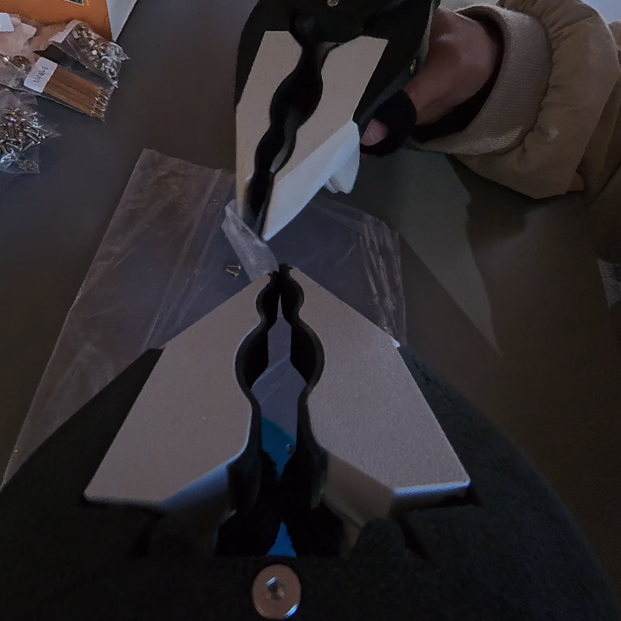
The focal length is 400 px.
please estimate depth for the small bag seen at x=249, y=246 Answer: approximately 17.7 centimeters
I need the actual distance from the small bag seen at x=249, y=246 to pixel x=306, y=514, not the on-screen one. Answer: approximately 11.9 centimeters
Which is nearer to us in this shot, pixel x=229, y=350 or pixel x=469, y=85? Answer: pixel x=229, y=350
